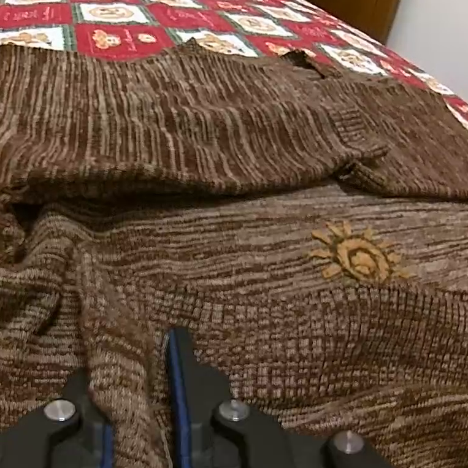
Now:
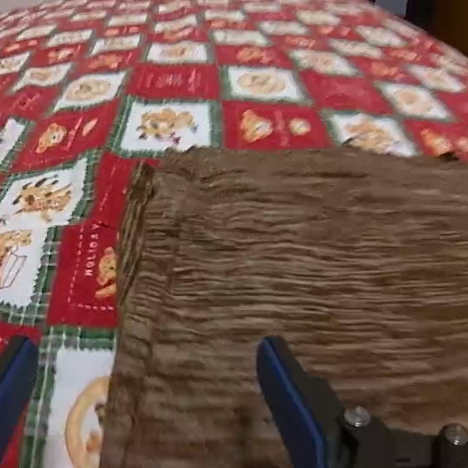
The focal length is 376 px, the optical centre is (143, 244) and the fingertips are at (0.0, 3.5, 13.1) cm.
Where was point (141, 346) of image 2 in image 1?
[14, 163]
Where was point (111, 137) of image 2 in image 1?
out of view
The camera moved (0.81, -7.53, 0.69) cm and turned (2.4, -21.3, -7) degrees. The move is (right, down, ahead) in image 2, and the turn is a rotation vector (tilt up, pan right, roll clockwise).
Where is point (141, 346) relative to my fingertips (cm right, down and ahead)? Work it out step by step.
Same point in image 1: (14, 163)
Lens distortion: small
Corrected for the turn = (14, 163) rotated by (-2.4, 21.3, 7) degrees = (168, 177)
Shift in y = 177 - 346 = -169 px
Pixels from centre = 177 - 244 = -67 px
Depth = (focal length × move down - pixels from centre × move ahead) / shift = (376 × (-7.53) - (-67) × 0.69) / (-169) = (-2831.28 - (-46.23)) / (-169) = -2785.05 / (-169) = 16.5 cm
Right of the camera ≈ -0.1 cm
Down from the camera ≈ 4.6 cm
From the fingertips = (right, down, depth) - fingertips = (-0.1, 4.6, 16.5) - (0.0, 3.5, 13.1) = (-0.1, 1.1, 3.4) cm
If I closed now, would that point be between the fingertips? no
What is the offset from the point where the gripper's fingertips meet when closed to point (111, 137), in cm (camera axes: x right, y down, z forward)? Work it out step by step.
Same point in image 1: out of view, so can't triangulate
Depth ≈ 31.3 cm
Right of the camera ≈ -2.8 cm
Down from the camera ≈ -9.1 cm
From the fingertips = (right, down, depth) - fingertips = (-2.8, -9.1, 31.3) - (0.0, 3.5, 13.1) = (-2.8, -12.6, 18.2) cm
If I closed now, would that point be between the fingertips? no
